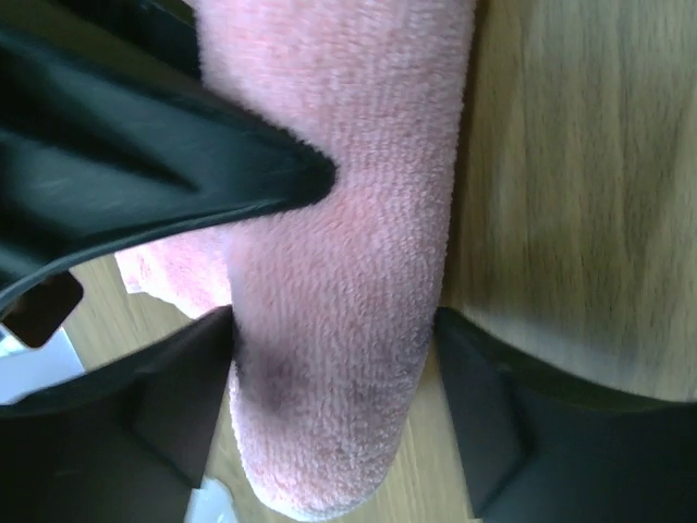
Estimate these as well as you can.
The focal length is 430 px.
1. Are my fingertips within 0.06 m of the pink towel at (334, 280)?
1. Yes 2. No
1. Yes
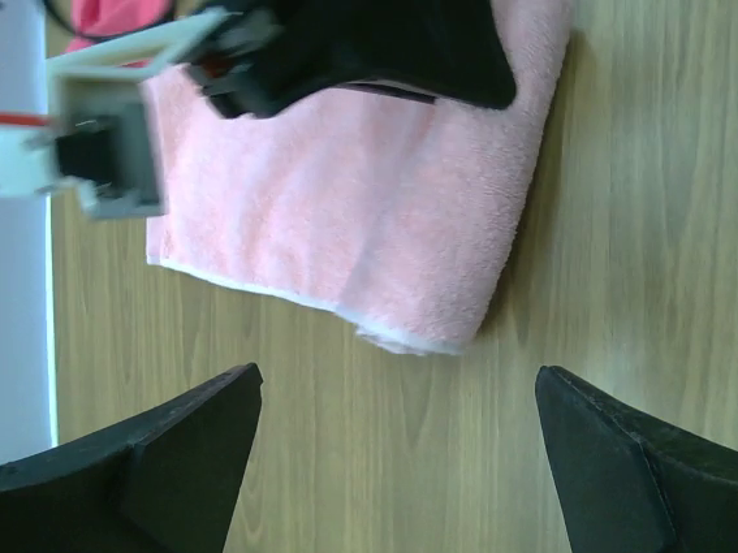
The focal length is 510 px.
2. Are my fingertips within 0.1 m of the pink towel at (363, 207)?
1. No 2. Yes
1. No
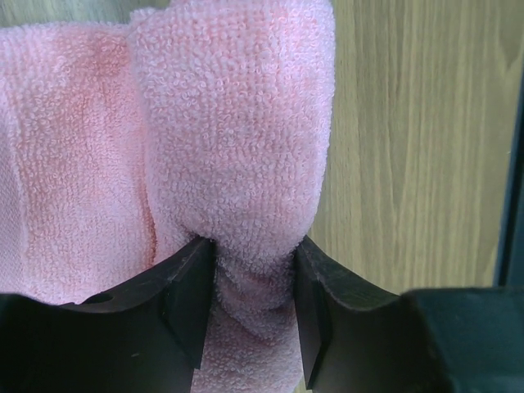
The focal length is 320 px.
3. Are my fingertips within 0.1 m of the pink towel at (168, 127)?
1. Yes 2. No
1. Yes
